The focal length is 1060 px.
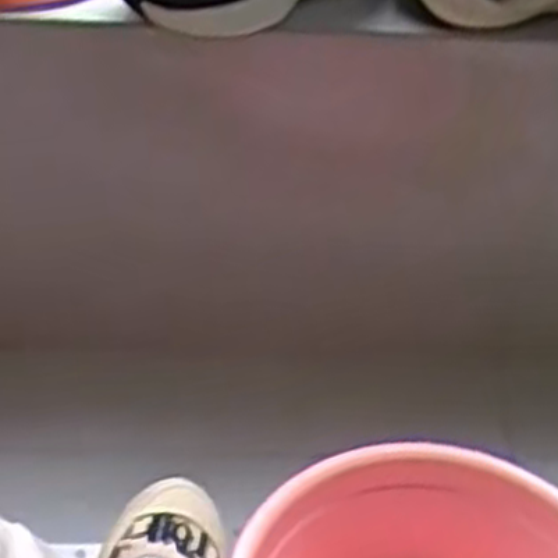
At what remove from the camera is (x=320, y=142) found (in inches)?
36.93

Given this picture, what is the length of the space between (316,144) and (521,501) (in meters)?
0.349

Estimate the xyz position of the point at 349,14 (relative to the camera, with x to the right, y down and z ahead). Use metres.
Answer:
(0.057, -0.214, 0.886)

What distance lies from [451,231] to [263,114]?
28.6 cm

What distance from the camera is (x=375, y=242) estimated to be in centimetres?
105.4

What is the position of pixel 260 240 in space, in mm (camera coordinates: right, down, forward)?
(-18, -37, 1026)

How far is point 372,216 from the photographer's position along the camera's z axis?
1.033m

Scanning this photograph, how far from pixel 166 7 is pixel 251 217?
282 mm

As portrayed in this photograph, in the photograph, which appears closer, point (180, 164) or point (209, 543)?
point (209, 543)

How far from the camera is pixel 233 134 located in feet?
3.044

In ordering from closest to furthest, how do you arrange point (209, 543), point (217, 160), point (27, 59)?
point (209, 543) → point (27, 59) → point (217, 160)

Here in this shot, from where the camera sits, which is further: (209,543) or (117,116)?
(117,116)

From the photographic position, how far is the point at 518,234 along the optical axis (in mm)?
1173

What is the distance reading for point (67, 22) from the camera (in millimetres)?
809

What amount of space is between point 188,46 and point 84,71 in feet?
0.307

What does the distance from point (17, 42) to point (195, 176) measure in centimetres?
21.7

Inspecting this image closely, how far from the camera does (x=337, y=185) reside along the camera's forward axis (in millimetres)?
988

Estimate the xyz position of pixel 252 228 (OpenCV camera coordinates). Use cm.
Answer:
(-2.6, -4.7, 101.8)

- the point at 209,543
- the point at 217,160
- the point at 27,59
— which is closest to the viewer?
the point at 209,543

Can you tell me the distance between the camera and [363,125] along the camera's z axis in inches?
36.68

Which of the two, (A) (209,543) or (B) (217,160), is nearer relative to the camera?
(A) (209,543)

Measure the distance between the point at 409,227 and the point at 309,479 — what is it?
13.09 inches

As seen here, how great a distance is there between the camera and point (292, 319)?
1084 millimetres
